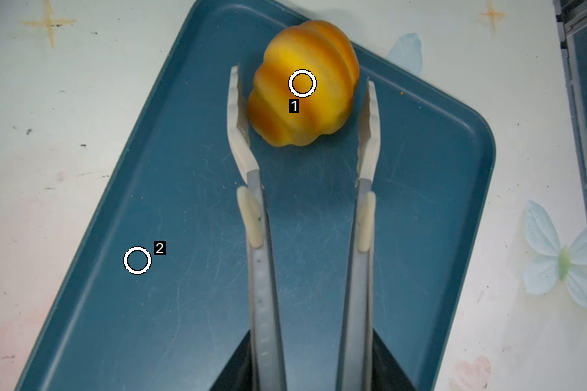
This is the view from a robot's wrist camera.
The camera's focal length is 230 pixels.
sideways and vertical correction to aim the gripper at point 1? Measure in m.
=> Jog 0.001 metres left and 0.090 metres up.
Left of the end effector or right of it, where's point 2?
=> Should be left.
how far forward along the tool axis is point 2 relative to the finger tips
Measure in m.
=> Something like 0.066 metres.
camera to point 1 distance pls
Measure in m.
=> Estimated at 0.138 metres.
